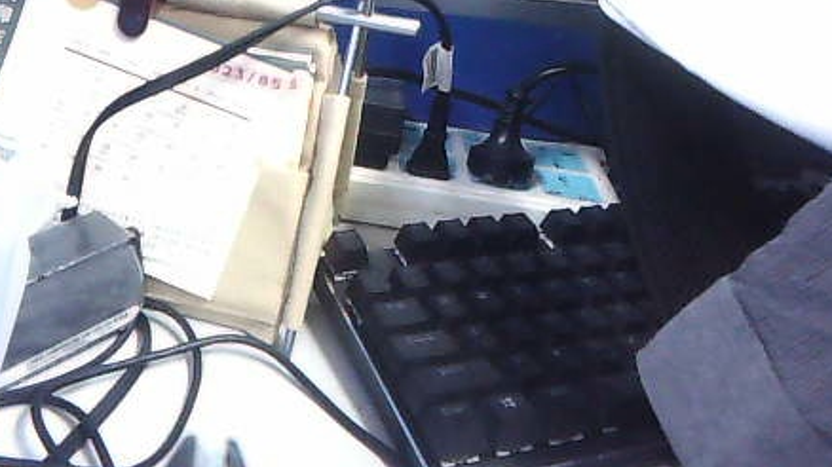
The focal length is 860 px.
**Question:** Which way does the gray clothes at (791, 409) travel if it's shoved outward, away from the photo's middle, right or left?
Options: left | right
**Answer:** right

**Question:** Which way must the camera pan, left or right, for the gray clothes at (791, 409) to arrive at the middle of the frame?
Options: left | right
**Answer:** right

